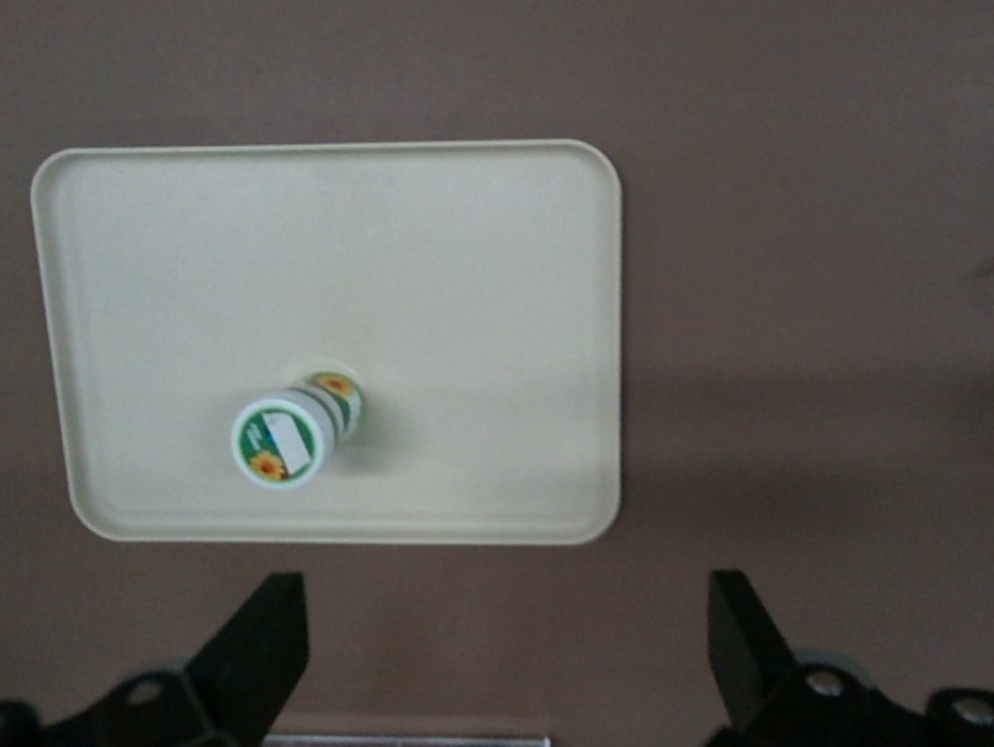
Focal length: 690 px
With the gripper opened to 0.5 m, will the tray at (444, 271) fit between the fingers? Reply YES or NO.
YES
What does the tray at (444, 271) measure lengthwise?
0.387 m
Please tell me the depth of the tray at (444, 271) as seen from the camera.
0.451 m
